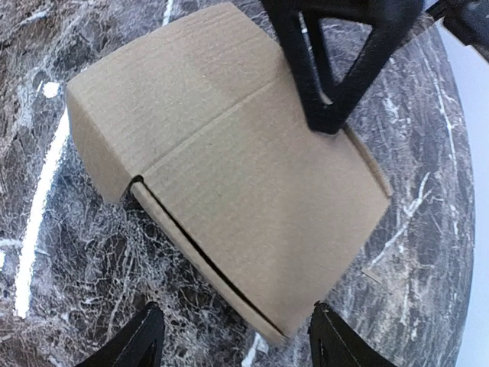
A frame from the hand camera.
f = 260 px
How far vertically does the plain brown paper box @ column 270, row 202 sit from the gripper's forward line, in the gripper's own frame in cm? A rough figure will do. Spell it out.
three centimetres up
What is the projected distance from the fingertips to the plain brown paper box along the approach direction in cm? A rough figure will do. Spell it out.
four centimetres
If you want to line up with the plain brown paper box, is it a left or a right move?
right
